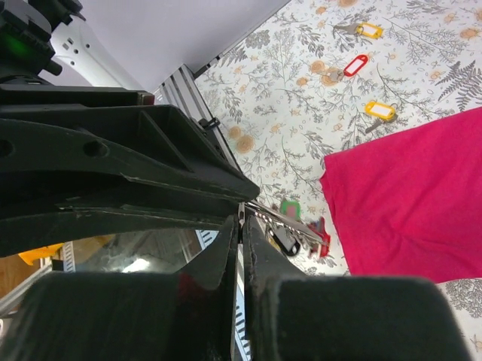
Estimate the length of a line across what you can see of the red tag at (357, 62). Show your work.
Physical span ~ 4.9 cm
Opposite edges: (346, 75), (365, 55)
Span in pixels = sqrt((365 - 346)**2 + (75 - 55)**2) = 28 px
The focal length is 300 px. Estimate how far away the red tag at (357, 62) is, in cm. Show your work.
Distance from the camera = focal length * physical span / span in pixels = 300 * 4.9 / 28 = 52.5 cm
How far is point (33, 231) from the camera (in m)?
0.130
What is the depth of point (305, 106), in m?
0.541
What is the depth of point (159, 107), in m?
0.169
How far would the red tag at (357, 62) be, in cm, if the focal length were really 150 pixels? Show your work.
Distance from the camera = focal length * physical span / span in pixels = 150 * 4.9 / 28 = 26.2 cm
